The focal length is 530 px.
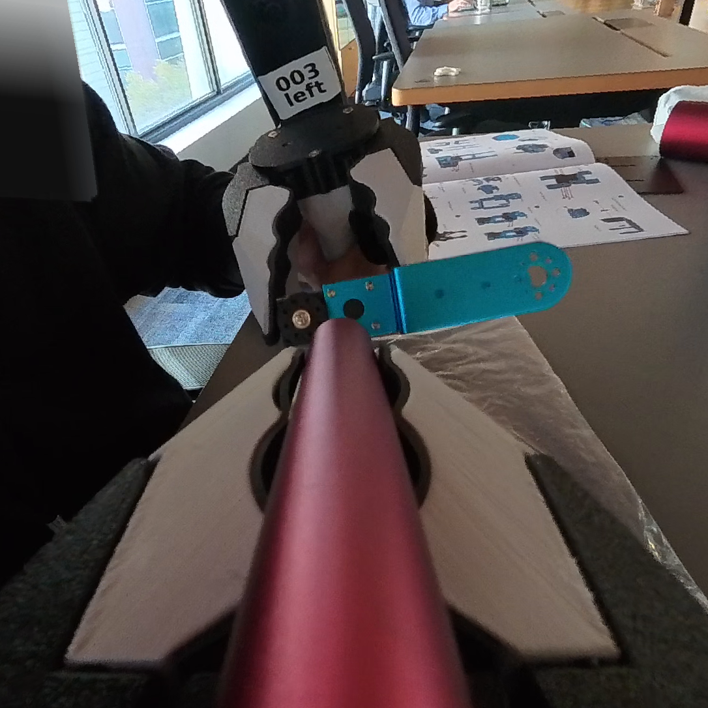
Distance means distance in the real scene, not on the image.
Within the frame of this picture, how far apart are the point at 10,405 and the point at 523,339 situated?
329 millimetres

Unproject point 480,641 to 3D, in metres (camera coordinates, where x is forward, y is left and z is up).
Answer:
(0.062, -0.016, -0.036)

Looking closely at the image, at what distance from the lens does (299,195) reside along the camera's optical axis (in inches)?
11.52

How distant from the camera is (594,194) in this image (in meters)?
0.593

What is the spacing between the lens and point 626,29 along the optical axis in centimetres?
162.3

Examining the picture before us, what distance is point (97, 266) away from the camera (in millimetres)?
357

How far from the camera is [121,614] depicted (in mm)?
64

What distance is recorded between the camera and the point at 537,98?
47.03 inches

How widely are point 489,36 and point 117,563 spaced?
2.019 metres

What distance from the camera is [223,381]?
375mm

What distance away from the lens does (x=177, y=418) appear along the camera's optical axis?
40.1 cm

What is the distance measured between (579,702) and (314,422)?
0.053 m

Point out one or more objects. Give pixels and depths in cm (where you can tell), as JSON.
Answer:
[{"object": "red screwdriver", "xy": [345, 660], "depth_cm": 4.6}, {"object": "clear plastic sheet", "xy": [501, 389]}, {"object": "bracket", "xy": [474, 295], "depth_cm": 19.7}, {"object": "open booklet", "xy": [549, 193], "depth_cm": 60.4}]

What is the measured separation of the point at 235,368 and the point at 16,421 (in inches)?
5.66

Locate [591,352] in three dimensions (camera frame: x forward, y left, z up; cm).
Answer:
(36.4, -16.2, -0.1)
